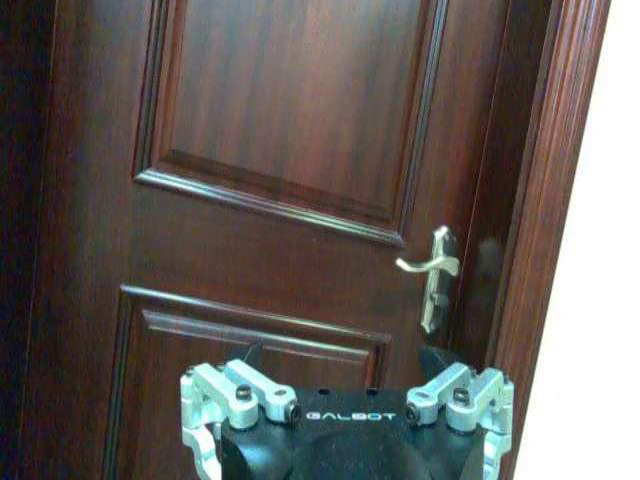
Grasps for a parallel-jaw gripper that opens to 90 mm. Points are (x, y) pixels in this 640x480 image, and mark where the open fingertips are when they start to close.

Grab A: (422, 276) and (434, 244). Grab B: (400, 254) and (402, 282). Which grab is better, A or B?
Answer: A

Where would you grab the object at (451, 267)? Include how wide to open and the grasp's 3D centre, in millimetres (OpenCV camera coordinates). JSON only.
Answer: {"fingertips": [[419, 274], [421, 248]], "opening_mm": 35, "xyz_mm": [163, 23, 569]}

